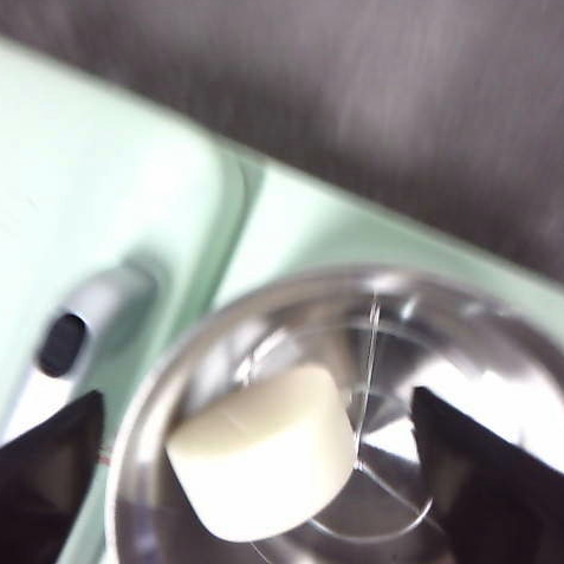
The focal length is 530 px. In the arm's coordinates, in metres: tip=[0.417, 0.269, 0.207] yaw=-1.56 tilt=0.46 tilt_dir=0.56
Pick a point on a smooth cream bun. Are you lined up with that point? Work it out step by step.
Smooth cream bun: at (266, 464)
Spot straight below the gripper: (300, 371)
Error right in the picture: about -0.007 m
Error up in the picture: about -0.024 m
Picture right, in the arm's axes = (cos(yaw), sin(yaw)) = (cos(-1.56), sin(-1.56)) = (0.011, -1.000)
Picture up, in the arm's axes = (-sin(yaw), cos(yaw)) = (1.000, 0.011)
Move = error right * picture right + error up * picture up = -0.007 * (0.011, -1.000) + (-0.024) * (1.000, 0.011) = (-0.024, 0.007) m
Target = tip + move = (0.417, 0.269) + (-0.024, 0.007) = (0.393, 0.276) m
Length of the move = sqrt((-0.024)^2 + 0.007^2) = 0.025 m
Lined up (within 0.02 m)? 0.025 >= 0.02, so no
